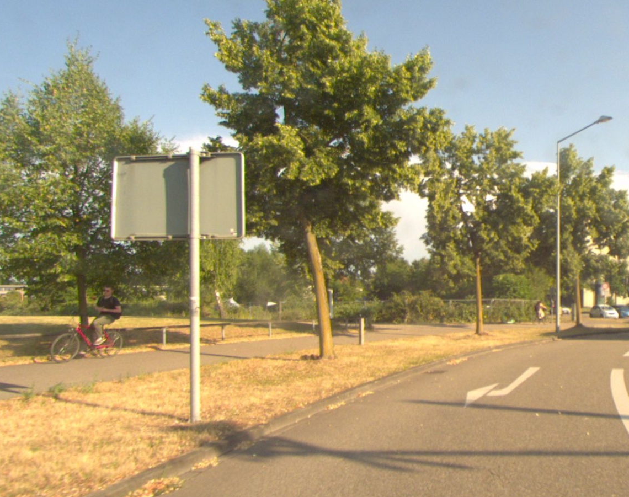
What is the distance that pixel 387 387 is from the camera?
949cm

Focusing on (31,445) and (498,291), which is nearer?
(31,445)

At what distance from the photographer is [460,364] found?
13.0 meters

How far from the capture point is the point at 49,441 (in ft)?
23.2

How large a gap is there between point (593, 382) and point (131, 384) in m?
9.08

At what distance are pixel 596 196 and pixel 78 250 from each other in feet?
77.3

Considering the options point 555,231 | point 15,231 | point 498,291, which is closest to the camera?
point 15,231

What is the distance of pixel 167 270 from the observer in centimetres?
1824

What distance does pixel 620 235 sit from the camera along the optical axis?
25867 mm

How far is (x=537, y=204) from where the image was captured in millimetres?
18651

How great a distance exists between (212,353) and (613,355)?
11.9m

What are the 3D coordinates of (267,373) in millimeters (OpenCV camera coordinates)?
(-944, 2816, 11952)

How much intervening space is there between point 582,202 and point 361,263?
12.4m

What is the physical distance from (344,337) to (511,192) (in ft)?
30.1

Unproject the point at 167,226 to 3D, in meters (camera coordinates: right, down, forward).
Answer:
(-1.73, -0.24, 7.44)

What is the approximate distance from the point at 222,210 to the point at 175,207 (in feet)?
2.11

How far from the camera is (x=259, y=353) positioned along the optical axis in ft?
53.7

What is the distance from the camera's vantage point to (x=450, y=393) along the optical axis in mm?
8727

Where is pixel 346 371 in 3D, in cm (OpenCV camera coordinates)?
(78, 279, 1155)

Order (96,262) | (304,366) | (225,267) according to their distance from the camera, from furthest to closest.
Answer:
(225,267), (96,262), (304,366)

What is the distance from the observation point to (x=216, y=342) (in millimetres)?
19158

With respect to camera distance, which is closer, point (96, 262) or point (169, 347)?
point (96, 262)

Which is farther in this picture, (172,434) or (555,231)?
(555,231)
